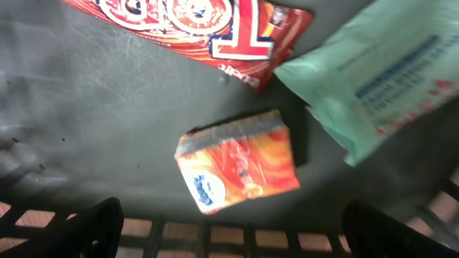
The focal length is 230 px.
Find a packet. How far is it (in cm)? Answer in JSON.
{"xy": [378, 77], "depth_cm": 12.5}
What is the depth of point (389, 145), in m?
0.17
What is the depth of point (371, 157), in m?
0.18
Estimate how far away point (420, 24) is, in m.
0.12
